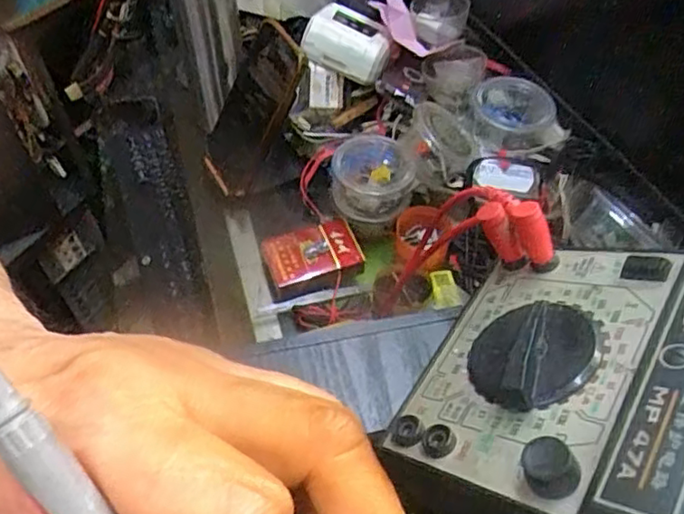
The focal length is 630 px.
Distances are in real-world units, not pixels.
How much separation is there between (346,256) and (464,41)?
26.1 centimetres

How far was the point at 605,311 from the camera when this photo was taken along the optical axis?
0.712 feet

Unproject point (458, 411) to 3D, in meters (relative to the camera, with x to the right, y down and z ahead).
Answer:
(0.040, 0.052, 0.214)

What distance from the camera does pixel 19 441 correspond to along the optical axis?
4.69 inches

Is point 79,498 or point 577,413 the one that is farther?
point 577,413

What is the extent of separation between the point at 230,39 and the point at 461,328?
0.513 meters

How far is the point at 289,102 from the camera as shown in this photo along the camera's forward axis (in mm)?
642

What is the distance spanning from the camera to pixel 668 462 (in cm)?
15.7

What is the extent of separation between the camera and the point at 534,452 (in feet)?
0.582

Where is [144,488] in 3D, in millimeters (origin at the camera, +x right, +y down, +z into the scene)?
(-40, 46, 126)

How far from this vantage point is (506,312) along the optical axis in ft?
0.786

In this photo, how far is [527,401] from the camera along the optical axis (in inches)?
7.98

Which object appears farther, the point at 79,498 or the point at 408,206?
the point at 408,206

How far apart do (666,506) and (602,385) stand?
50 millimetres

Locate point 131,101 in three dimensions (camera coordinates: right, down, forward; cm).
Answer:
(-31.4, -23.2, 94.0)

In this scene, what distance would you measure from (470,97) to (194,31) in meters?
0.285

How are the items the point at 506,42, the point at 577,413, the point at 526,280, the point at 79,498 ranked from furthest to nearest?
the point at 506,42 > the point at 526,280 > the point at 577,413 > the point at 79,498

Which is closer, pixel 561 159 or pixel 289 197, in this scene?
pixel 561 159

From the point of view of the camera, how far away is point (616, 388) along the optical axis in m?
0.193

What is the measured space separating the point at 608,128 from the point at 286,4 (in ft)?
1.167

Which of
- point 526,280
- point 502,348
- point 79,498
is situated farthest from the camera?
point 526,280

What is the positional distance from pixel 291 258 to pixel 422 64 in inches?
8.93

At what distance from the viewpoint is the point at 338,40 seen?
0.617 m
